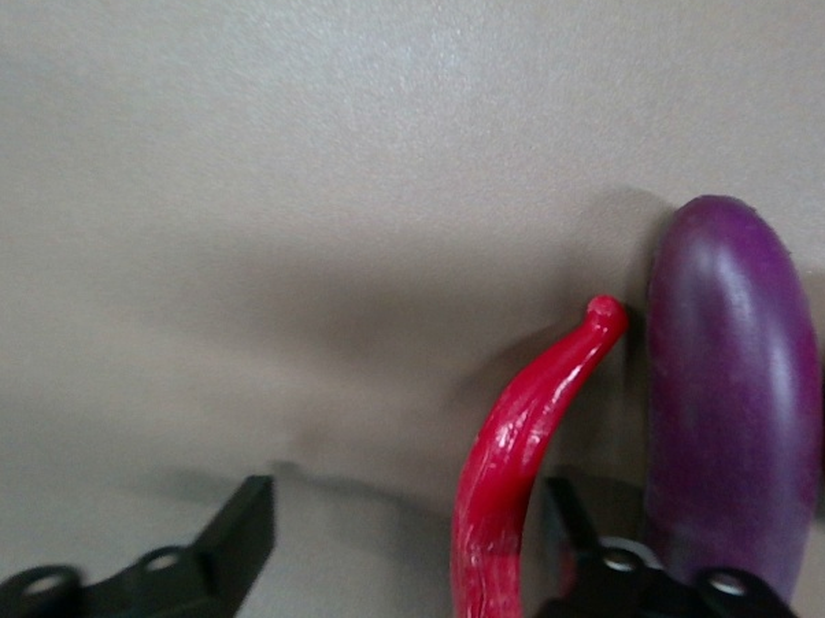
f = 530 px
Excluding the object nearer the left edge of the view, which one remains, the purple eggplant or the red chili pepper at pixel x=500, y=467? The purple eggplant.
If one arm comes in from the left edge of the photo and another from the right, which arm is farther from the purple eggplant, left or right? Left.
